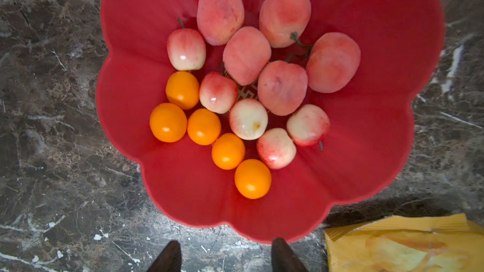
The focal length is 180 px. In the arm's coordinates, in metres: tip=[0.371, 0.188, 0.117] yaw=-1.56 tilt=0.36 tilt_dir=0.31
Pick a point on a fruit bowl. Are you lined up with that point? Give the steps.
Fruit bowl: pixel (373, 168)
Where the gripper would land: (235, 196)
Error right in the picture ~ 0.109 m
Error up in the picture ~ 0.030 m
Picture right, in the arm's axes = (cos(yaw), sin(yaw)) = (cos(-1.56), sin(-1.56)) = (0.011, -1.000)
Picture up, in the arm's axes = (-sin(yaw), cos(yaw)) = (1.000, 0.011)
Move = error right * picture right + error up * picture up = 0.109 * (0.011, -1.000) + 0.030 * (1.000, 0.011) = (0.031, -0.109) m
New position = tip + move = (0.371, 0.188) + (0.031, -0.109) = (0.402, 0.079) m
Distance to move = sqrt(0.031**2 + (-0.109)**2) = 0.113 m
Lined up (within 0.02 m)? 0.113 >= 0.02, so no
